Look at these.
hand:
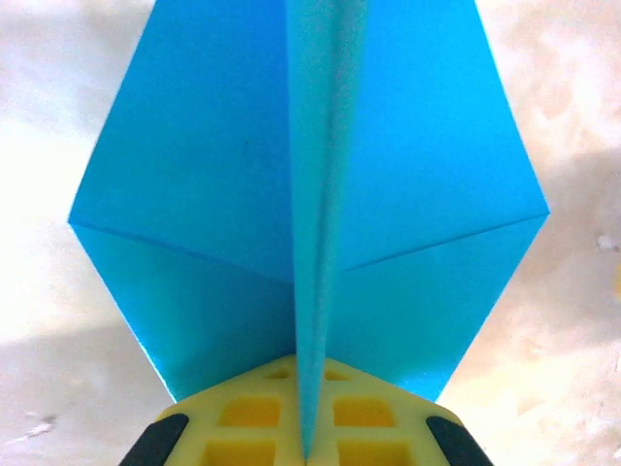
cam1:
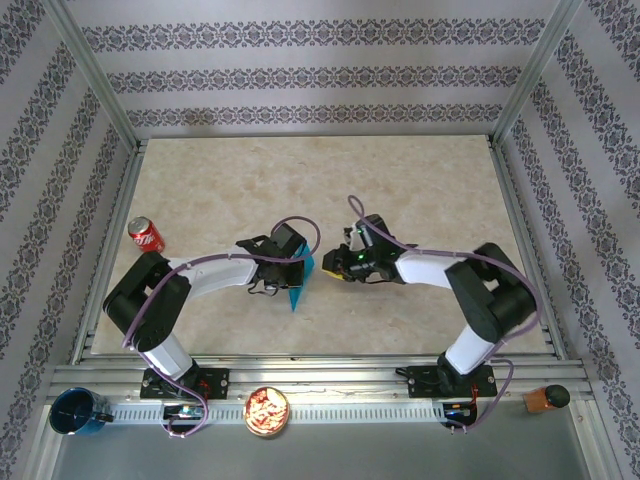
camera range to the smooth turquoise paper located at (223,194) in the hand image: 6.9 cm
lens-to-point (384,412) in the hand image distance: 7.0 cm
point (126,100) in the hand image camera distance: 6.7 cm
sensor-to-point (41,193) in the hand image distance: 8.1 cm
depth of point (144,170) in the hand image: 6.7 cm
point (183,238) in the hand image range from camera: 6.8 cm
